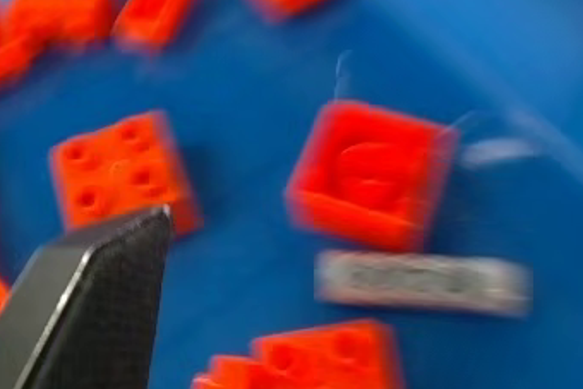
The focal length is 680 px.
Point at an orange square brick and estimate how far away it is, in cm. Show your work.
Location: (367, 172)
Opposite edges: (302, 155), (440, 197)
Size in pixels = sqrt((440 - 302)^2 + (197 - 155)^2) = 144 px
Real size ≈ 3.9 cm
Distance from the camera = focal length * real size / size in pixels = 680 * 3.9 / 144 = 18.4 cm
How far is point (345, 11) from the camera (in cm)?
22.1
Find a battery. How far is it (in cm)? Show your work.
Location: (422, 280)
Opposite edges: (421, 307), (425, 256)
Size in pixels = sqrt((425 - 421)^2 + (307 - 256)^2) = 51 px
Real size ≈ 1.3 cm
Distance from the camera = focal length * real size / size in pixels = 680 * 1.3 / 51 = 17.3 cm
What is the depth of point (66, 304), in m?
0.07
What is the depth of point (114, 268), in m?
0.08
